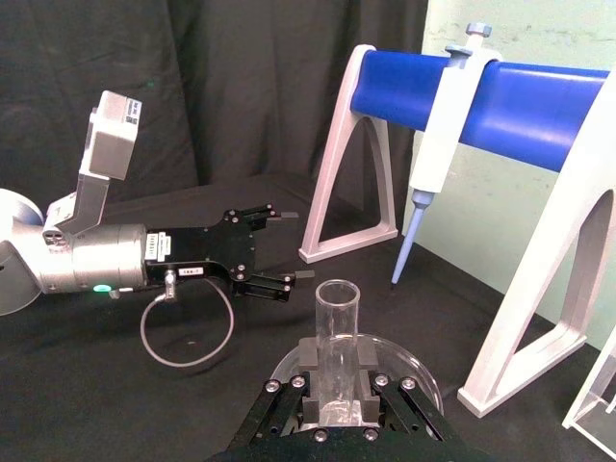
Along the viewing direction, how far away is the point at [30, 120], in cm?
Roughly 59.0 centimetres.
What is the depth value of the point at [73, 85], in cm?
Close to 59.3 centimetres.
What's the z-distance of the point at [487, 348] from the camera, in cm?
It's about 31.5 centimetres away.
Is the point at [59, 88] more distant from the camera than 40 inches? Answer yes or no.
No
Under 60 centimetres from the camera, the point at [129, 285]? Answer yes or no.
Yes
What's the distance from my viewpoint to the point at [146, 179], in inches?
It's roughly 28.3 inches from the lens.
